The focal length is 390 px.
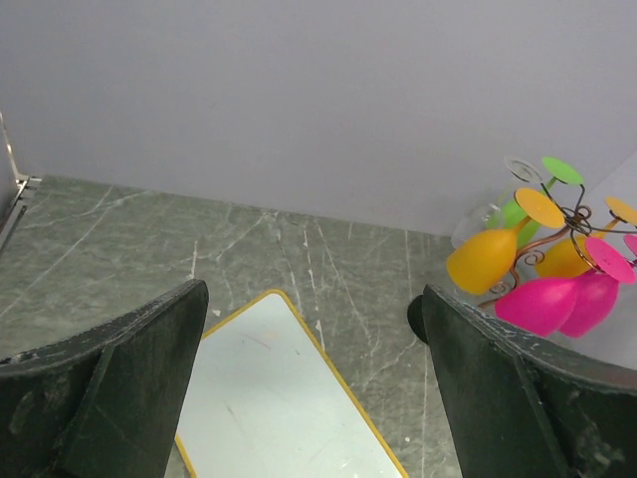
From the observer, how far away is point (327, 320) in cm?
70.7

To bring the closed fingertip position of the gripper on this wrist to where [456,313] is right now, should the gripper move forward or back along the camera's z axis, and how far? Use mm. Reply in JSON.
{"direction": "back", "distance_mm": 37}

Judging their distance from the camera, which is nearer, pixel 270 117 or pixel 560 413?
pixel 560 413

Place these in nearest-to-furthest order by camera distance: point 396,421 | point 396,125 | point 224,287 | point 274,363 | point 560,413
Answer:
point 560,413 < point 274,363 < point 396,421 < point 224,287 < point 396,125

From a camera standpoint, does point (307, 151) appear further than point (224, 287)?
Yes

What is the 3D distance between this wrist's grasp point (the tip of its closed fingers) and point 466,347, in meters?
0.060

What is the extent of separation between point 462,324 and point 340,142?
2.219 feet

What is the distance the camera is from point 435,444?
2.015ft

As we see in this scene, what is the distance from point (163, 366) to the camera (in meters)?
0.109

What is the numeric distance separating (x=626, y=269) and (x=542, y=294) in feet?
0.337

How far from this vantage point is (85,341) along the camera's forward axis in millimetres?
89

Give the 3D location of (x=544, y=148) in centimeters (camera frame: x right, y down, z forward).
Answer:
(48.6, -19.8, 82.6)

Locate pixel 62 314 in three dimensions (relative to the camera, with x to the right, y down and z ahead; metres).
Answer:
(-0.367, 0.104, 0.556)

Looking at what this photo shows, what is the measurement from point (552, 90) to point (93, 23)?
0.772m

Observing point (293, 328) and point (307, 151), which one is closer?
point (293, 328)

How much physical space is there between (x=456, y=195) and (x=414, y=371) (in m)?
0.428

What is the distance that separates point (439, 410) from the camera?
65.8cm

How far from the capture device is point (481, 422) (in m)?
0.094

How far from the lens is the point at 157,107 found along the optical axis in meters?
0.643

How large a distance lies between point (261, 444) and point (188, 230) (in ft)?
1.375

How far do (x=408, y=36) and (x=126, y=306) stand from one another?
60.8cm

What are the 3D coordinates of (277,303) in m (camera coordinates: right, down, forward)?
(-0.055, 0.084, 0.532)

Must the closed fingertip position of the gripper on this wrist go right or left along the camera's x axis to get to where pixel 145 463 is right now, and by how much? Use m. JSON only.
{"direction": "left", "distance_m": 0.045}

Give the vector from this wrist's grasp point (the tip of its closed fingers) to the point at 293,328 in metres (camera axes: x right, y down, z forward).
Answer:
(-0.033, 0.095, 0.366)

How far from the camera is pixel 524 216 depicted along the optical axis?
0.598m

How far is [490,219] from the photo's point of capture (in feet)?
2.144

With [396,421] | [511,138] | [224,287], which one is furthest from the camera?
[511,138]
